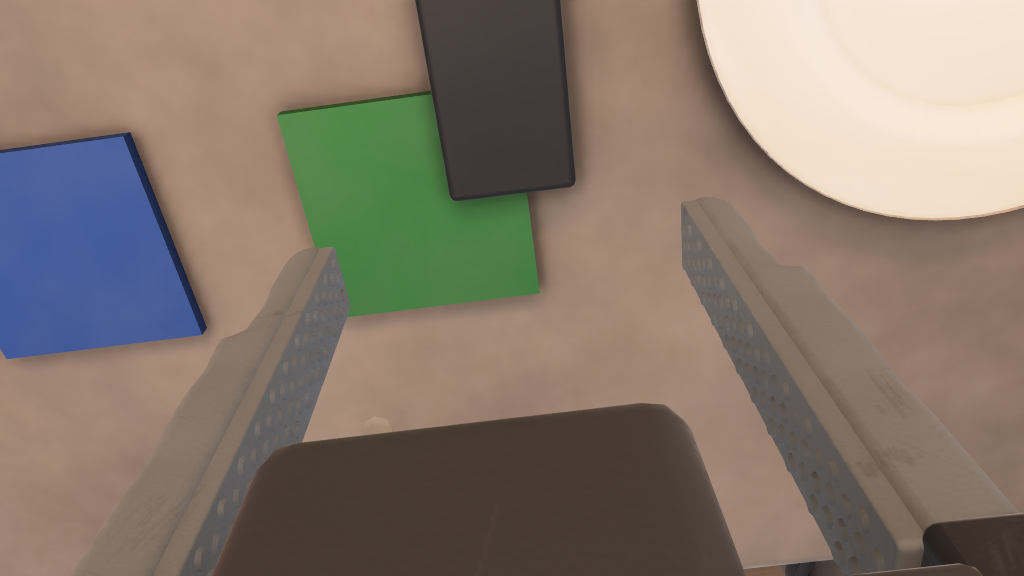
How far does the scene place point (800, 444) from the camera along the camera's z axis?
99 millimetres

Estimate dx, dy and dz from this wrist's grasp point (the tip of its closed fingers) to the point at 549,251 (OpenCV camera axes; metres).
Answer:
(0.016, -0.008, 0.135)

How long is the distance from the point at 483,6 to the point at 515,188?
67mm

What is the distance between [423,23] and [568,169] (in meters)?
0.075

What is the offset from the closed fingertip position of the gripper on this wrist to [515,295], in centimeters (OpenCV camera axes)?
(0.2, 1.1, 13.8)

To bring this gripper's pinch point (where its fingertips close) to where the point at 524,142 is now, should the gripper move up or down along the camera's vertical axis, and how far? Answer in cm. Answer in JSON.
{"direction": "up", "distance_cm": 4.7}

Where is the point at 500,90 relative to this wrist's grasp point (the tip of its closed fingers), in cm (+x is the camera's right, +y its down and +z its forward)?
(-0.4, -6.4, 8.9)

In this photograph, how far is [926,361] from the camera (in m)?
0.334

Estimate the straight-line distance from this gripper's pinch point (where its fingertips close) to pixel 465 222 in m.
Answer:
0.124

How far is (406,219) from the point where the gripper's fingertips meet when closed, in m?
0.129

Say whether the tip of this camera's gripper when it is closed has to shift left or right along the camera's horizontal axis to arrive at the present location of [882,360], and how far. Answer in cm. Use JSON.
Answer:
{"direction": "right", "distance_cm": 5.4}

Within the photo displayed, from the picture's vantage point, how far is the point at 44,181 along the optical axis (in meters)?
0.278

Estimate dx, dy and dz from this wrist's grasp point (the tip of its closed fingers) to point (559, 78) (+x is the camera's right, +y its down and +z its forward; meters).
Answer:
(0.017, -0.068, 0.087)

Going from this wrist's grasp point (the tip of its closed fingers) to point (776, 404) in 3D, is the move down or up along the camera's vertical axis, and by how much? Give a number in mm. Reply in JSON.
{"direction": "down", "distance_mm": 26}

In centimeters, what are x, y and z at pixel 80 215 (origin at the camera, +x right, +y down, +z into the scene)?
(-17.4, -2.9, 28.5)

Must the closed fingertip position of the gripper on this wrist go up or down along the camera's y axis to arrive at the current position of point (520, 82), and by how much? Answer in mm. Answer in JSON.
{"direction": "up", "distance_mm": 66}

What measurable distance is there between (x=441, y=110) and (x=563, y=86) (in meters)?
0.045

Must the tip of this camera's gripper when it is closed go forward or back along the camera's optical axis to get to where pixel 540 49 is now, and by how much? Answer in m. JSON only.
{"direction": "forward", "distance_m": 0.082}

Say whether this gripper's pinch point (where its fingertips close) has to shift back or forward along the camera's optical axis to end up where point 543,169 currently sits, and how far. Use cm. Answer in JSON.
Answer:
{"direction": "forward", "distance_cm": 10.3}

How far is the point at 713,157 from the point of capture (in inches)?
11.22
